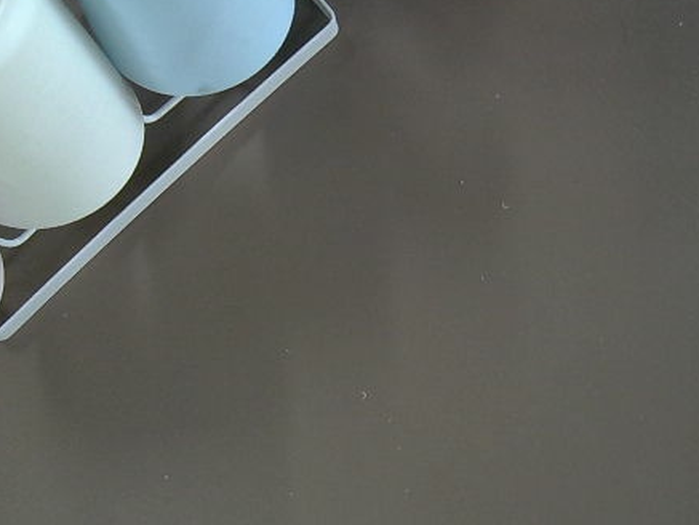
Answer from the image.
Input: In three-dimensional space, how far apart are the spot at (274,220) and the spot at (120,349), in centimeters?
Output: About 9.6 centimeters
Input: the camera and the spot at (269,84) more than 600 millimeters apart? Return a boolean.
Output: False
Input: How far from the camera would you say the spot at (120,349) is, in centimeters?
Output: About 35.8 centimeters
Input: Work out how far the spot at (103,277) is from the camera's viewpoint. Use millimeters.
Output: About 361 millimeters
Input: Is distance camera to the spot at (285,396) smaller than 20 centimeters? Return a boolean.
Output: False
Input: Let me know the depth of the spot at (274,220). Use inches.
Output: About 14.0 inches
